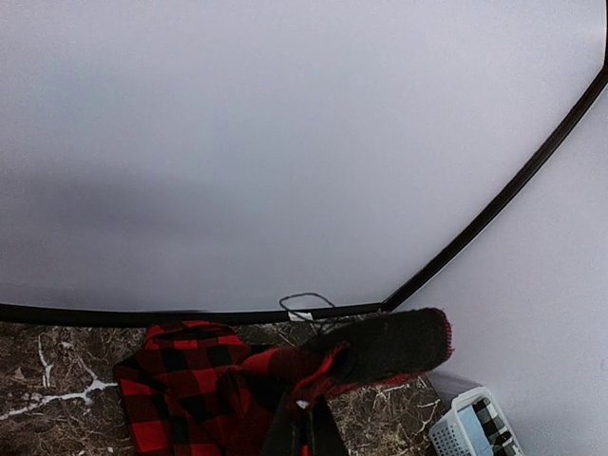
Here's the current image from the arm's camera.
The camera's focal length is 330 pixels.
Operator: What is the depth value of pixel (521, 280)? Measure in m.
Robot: 0.69 meters
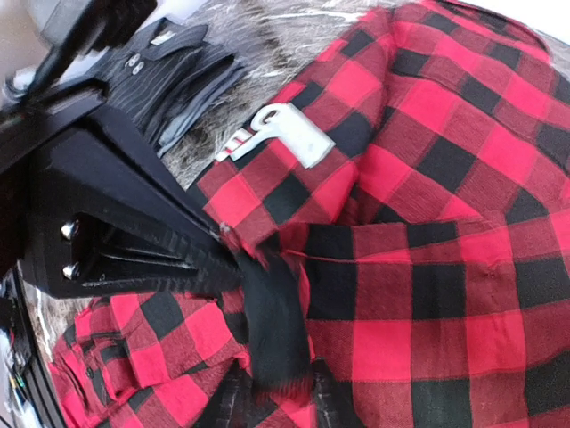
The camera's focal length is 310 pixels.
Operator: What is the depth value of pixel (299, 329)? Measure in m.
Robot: 0.08 meters
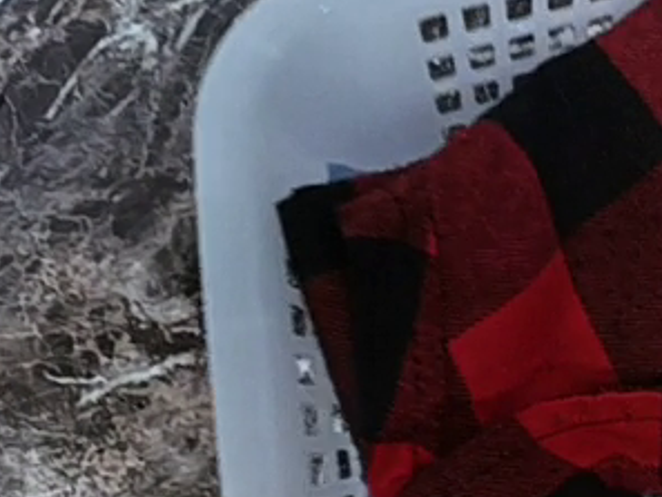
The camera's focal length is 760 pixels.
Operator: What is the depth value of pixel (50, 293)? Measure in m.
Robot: 0.28 meters
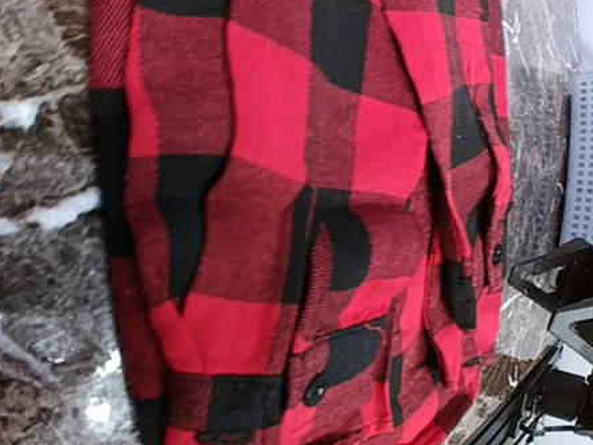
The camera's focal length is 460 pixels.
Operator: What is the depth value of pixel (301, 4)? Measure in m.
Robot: 0.13 meters
